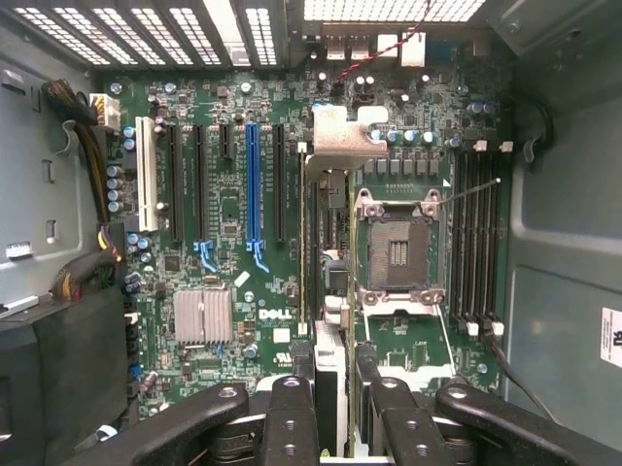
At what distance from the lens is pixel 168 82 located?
0.294 metres

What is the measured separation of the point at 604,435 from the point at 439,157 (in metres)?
0.208

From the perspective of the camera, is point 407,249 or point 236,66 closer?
point 236,66

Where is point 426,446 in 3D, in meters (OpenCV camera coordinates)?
(0.023, 0.042, 0.076)

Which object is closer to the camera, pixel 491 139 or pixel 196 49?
pixel 196 49

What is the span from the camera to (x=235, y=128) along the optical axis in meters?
0.299

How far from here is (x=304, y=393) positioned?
102mm

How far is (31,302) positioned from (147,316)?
98mm

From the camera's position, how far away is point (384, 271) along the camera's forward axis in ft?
1.015

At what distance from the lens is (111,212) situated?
11.74 inches

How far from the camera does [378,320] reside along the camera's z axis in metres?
0.315

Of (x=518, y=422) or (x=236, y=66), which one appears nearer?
(x=518, y=422)

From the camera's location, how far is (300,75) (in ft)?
0.973

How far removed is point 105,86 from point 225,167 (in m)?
0.111

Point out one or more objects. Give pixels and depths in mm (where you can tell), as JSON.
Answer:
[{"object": "gpu", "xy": [329, 282]}, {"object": "heatsink", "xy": [202, 316], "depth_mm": 306}, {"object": "empty CPU socket", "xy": [398, 253], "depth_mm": 309}]

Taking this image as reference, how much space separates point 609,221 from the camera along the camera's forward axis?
8.47 inches

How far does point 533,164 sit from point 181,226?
275mm

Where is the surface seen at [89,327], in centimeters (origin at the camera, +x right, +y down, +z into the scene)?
(-14.0, 5.7, 24.1)
